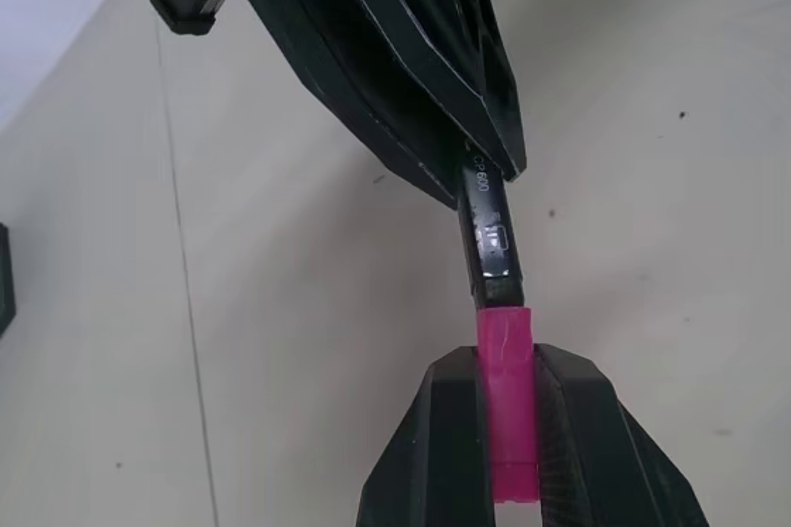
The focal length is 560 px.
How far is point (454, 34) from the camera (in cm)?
8.7
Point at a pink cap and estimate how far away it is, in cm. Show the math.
Location: (503, 328)
Opposite edges: (503, 308), (512, 500)
Apparent size = √((512 − 503)² + (500 − 308)²) = 192 px
Real size ≈ 3.1 cm
Depth = focal length × real size / apparent size = 560 × 3.1 / 192 = 9.0 cm
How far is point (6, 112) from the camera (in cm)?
57.4
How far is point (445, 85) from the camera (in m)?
0.09
